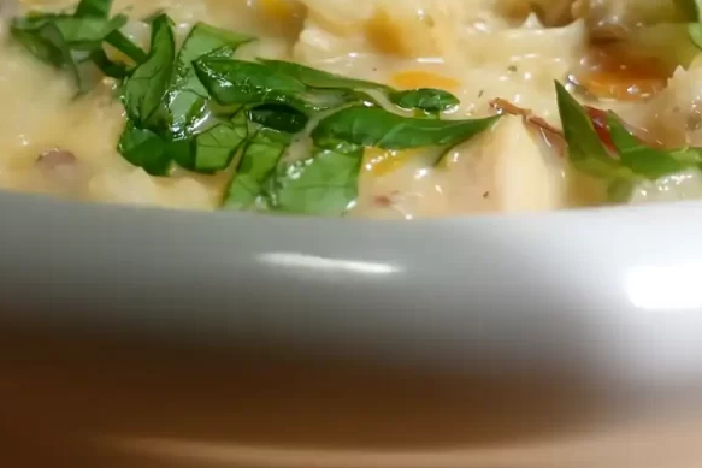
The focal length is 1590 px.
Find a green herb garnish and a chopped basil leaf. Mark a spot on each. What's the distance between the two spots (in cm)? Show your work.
Green herb garnish: pixel (242, 108), depth: about 21.2 cm
Chopped basil leaf: pixel (644, 154), depth: about 19.7 cm
Difference across the image: about 5.1 cm
Depth difference = 21.2 - 19.7 = 1.5 cm
Total distance = sqrt(difference across the image^2 + depth difference^2) = sqrt(5.1^2 + 1.5^2) = 5.3 cm
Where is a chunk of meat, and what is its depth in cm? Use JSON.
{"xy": [506, 172], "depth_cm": 19.5}
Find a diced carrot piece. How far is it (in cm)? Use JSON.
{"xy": [621, 75], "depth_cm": 24.6}
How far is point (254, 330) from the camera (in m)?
0.151
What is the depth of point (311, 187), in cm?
19.3
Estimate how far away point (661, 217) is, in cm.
15.9
